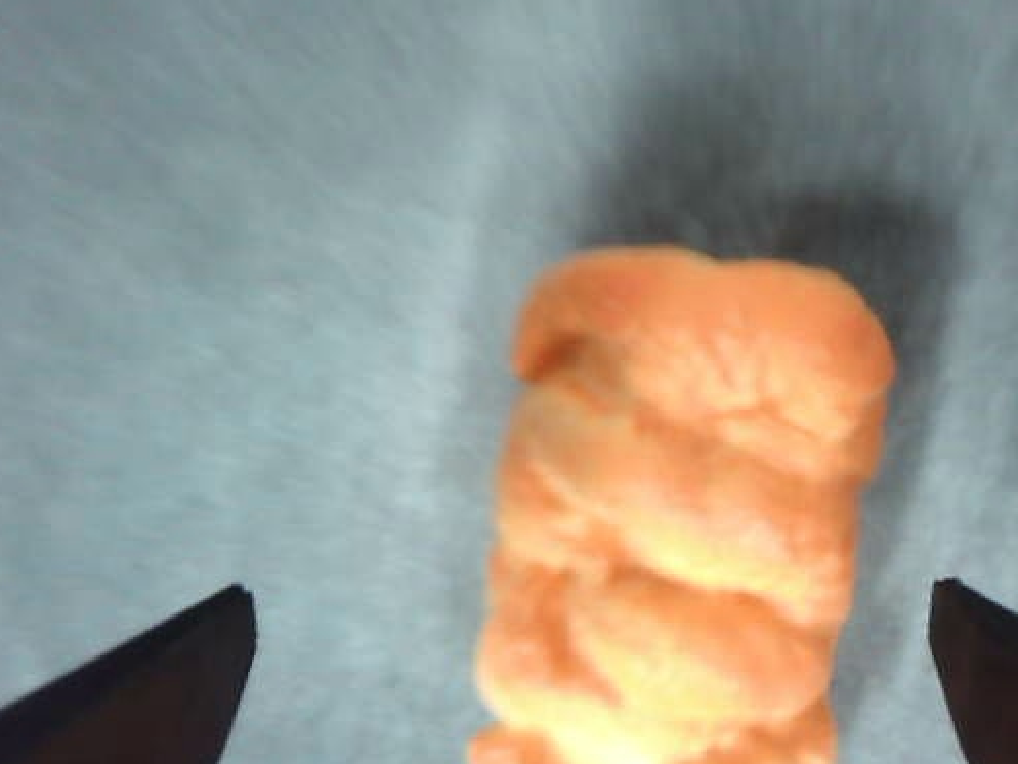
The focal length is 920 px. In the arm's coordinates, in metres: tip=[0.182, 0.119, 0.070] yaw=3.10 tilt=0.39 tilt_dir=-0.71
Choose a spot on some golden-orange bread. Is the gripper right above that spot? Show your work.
Golden-orange bread: at (679, 558)
Going straight down, the gripper lands at: (603, 607)
Error right in the image ≈ 0.010 m
Error up in the image ≈ 0.007 m
Image right, in the arm's axes = (cos(yaw), sin(yaw)) = (cos(3.10), sin(3.10)) = (-0.999, 0.042)
Image up, in the arm's axes = (-sin(yaw), cos(yaw)) = (-0.042, -0.999)
Move = error right × image right + error up × image up = 0.010 × (-0.999, 0.042) + 0.007 × (-0.042, -0.999) = (-0.010, -0.007) m
Target = tip + move = (0.182, 0.119) + (-0.010, -0.007) = (0.172, 0.112) m
Distance to move = √((-0.010)² + (-0.007)²) = 0.012 m
Lined up (within 0.02 m)? 0.012 < 0.02, so yes
